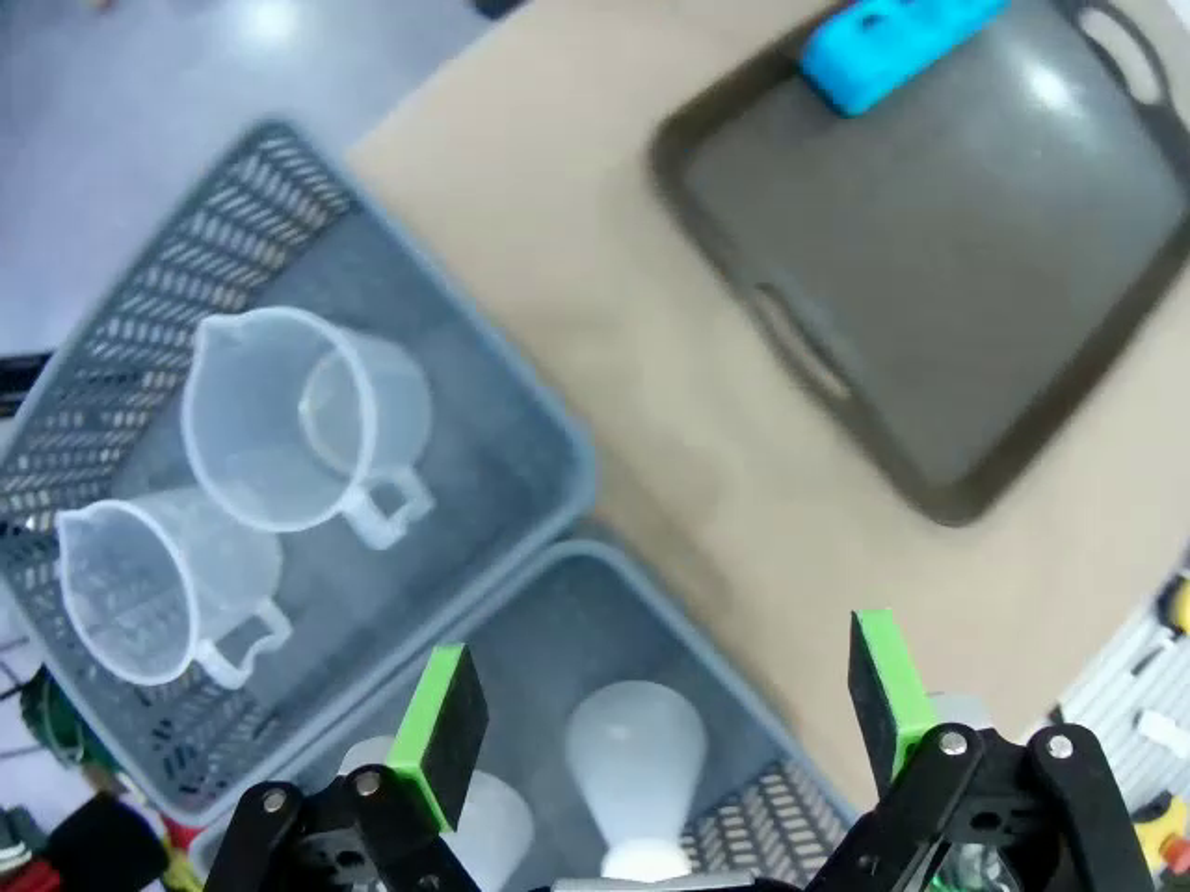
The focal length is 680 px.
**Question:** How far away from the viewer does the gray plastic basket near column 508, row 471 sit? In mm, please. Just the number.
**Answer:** 378

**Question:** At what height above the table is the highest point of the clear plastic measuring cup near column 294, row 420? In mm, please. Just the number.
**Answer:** 122

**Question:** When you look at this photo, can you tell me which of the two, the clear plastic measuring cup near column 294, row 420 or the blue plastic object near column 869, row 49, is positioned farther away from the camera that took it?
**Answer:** clear plastic measuring cup

